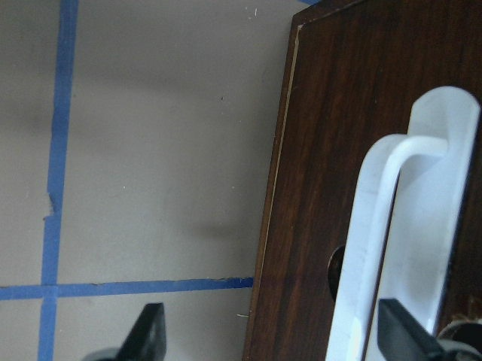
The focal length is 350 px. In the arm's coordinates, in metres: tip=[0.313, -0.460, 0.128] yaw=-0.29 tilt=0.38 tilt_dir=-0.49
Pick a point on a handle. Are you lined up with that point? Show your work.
Handle: pixel (377, 248)
Going straight down, the gripper lands at: (198, 228)
Error right in the image ≈ 0.027 m
Error up in the image ≈ 0.037 m (measured parallel to the ground, though from here the point appears below the landing spot)
Image right, in the arm's axes = (cos(yaw), sin(yaw)) = (cos(-0.29), sin(-0.29)) = (0.958, -0.286)
Image up, in the arm's axes = (-sin(yaw), cos(yaw)) = (0.286, 0.958)
Move = error right × image right + error up × image up = 0.027 × (0.958, -0.286) + 0.037 × (0.286, 0.958) = (0.036, 0.028) m
New position = tip + move = (0.313, -0.460) + (0.036, 0.028) = (0.349, -0.432) m
Length of the move = √(0.036² + 0.028²) = 0.046 m
Lined up (within 0.02 m)? 0.046 ≥ 0.02, so no
